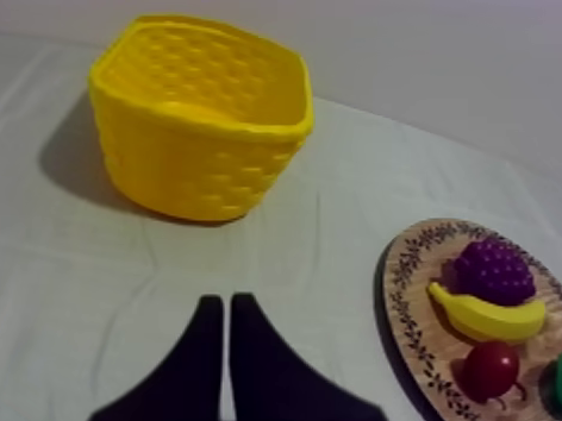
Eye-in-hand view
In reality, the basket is 17.4 cm wide.
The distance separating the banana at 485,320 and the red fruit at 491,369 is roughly 6.4 cm.
